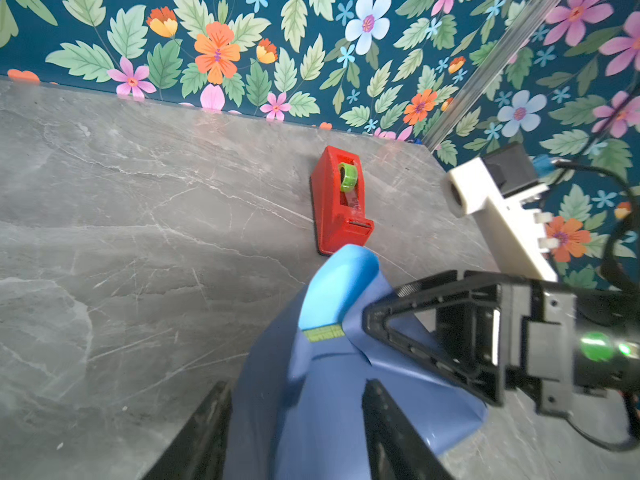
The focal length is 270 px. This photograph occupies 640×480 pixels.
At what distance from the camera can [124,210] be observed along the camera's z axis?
11.35 inches

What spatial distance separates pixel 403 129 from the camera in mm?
738

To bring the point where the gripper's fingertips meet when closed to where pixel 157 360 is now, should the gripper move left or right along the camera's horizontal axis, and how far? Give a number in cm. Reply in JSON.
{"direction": "left", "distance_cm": 13.6}

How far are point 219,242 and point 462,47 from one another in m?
0.66

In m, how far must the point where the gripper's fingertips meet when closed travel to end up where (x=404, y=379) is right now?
0.10

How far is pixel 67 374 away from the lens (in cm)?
19.4

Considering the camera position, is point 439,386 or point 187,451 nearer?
point 187,451

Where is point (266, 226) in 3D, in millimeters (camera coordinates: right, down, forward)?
(-76, -17, 364)

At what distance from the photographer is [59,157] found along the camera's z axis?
28.9 centimetres

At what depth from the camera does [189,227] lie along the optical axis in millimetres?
313

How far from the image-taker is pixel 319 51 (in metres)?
0.50

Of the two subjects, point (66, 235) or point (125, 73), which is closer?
point (66, 235)

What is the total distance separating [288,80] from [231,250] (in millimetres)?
355

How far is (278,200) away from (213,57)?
0.25 m

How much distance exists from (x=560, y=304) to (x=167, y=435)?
0.27 m

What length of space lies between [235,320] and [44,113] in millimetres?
350

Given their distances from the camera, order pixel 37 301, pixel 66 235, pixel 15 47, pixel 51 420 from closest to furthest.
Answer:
pixel 51 420 → pixel 37 301 → pixel 66 235 → pixel 15 47

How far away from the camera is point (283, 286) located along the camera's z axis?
0.32m

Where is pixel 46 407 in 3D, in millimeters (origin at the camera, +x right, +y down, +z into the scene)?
(-202, 116, 180)

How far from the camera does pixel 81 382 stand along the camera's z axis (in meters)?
0.20

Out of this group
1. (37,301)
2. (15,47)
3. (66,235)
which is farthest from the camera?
(15,47)

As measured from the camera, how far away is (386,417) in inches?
2.98

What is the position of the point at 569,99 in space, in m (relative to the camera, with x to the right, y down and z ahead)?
(0.488, -0.258, 0.572)

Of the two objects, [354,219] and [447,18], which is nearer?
[354,219]

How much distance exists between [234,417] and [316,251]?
0.824 ft

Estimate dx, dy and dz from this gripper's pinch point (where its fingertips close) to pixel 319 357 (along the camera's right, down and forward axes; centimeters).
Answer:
(0.7, 1.3, 6.5)

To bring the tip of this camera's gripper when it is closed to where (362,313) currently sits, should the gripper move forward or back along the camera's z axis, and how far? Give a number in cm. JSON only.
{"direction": "forward", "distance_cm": 9.3}
